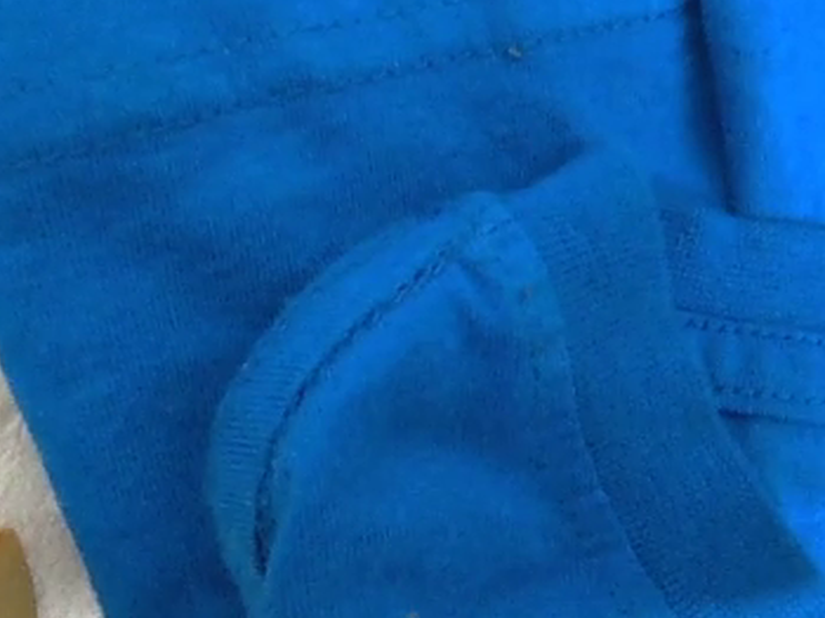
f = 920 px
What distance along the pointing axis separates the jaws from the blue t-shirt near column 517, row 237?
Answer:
The blue t-shirt near column 517, row 237: 23 millimetres.
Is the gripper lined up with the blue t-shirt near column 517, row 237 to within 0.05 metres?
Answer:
Yes
